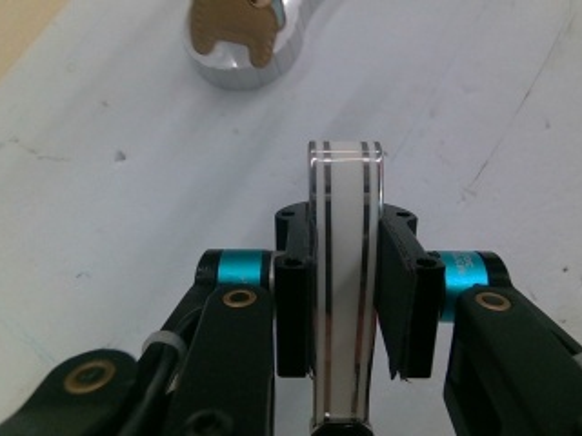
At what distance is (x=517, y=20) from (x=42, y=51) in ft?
0.809

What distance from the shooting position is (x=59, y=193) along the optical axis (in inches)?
7.68

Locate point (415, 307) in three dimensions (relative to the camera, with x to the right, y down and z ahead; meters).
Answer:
(0.023, 0.017, 0.073)

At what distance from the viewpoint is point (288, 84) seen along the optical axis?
0.624 feet

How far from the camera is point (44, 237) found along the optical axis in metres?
0.190

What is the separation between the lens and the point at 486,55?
0.178 meters

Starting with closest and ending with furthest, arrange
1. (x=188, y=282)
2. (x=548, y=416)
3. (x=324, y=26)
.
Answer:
(x=548, y=416) < (x=188, y=282) < (x=324, y=26)

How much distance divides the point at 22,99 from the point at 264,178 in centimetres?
14.4

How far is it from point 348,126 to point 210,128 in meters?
0.066

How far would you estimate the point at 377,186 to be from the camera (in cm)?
8.3

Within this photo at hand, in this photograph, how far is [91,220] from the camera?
7.41 inches

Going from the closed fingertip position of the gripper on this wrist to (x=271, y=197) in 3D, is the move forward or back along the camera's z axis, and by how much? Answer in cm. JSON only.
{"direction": "forward", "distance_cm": 6.4}

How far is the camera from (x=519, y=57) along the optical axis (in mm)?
175

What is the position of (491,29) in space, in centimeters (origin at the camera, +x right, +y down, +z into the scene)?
(9.4, -8.8, 18.1)

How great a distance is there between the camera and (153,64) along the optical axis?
206mm

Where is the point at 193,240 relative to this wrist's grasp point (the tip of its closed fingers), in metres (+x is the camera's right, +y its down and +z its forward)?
(-0.056, 0.003, 0.064)

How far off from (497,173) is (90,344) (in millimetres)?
189

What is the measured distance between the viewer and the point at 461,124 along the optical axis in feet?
0.563

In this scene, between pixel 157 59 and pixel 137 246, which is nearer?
pixel 137 246

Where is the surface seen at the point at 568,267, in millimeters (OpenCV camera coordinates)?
(108, 20, 149)

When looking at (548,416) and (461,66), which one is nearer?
(548,416)

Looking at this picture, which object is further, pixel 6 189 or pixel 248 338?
pixel 6 189

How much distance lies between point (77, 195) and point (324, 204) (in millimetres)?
155

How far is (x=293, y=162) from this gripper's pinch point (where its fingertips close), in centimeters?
7.5

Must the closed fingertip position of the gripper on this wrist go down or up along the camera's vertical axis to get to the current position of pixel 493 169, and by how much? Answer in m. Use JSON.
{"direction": "up", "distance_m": 0.028}

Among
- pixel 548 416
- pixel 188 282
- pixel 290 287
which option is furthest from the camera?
pixel 188 282
